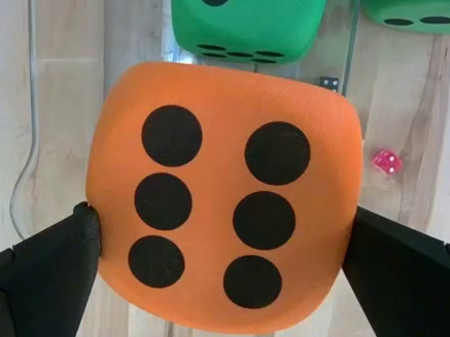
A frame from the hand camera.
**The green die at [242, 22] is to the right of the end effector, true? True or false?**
true

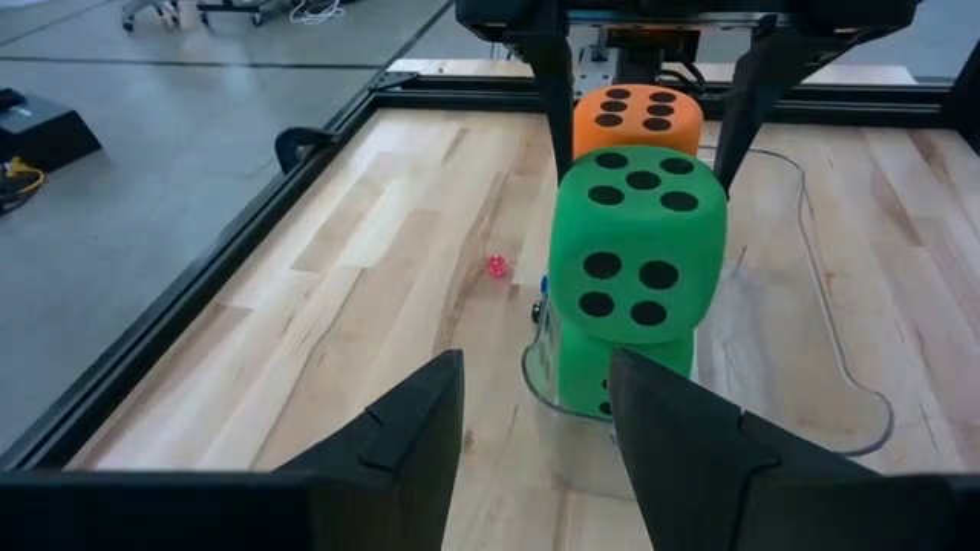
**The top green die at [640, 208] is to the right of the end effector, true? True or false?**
true

